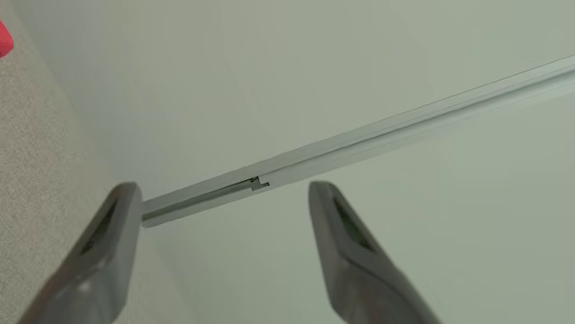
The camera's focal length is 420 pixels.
Find the distance between the surface at (13, 103) and the camera. Report lengths in mm. 280
Tell me the distance from the viewpoint to the surface at (307, 28). Report lengths in mm. 665
Estimate the distance from the camera to the surface at (353, 292). Report lengths in mm. 78
Determine whether the surface at (448, 23) is positioned at a distance of less than 300 millimeters from the camera. Yes or no? No.
Distance of the surface at (219, 77) from the lens? Report lengths in mm. 675
How far into the scene is the surface at (515, 12), counting from the camera? Report lengths in mm. 716
